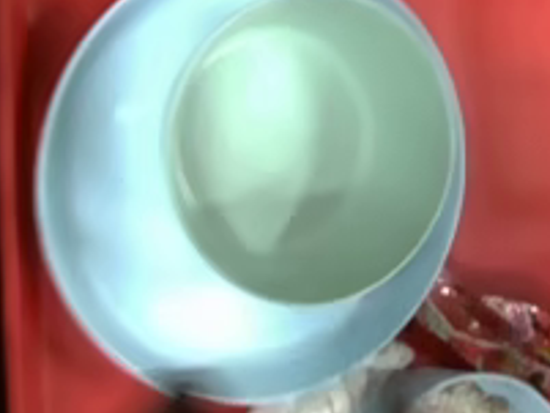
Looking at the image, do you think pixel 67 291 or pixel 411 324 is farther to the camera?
pixel 411 324

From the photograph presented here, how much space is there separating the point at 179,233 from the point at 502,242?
0.582ft

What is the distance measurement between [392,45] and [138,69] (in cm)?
10.4

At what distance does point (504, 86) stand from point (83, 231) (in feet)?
0.701

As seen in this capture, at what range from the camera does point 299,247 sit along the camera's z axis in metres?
0.370

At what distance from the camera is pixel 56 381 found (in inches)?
14.00

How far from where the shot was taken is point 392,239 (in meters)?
0.366

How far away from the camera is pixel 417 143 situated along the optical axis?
14.64 inches

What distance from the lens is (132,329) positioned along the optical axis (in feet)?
1.116

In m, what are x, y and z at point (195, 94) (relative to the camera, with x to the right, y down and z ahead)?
(-0.031, -0.044, 0.348)

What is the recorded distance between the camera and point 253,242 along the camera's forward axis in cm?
36.7

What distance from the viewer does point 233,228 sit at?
36.5 cm

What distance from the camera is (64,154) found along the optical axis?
0.321 meters

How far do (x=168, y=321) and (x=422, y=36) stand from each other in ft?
0.489

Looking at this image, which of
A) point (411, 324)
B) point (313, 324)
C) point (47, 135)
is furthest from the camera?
point (411, 324)

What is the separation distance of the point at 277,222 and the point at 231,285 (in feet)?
0.151

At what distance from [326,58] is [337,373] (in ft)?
0.420

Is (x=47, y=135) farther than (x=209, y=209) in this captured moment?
No

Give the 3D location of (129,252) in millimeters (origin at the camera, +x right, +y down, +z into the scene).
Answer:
(-53, 16, 332)

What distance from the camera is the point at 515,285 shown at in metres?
0.441

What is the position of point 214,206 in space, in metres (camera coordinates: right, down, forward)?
(-0.024, -0.001, 0.361)

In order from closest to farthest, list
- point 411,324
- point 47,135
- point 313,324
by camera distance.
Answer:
point 47,135
point 313,324
point 411,324
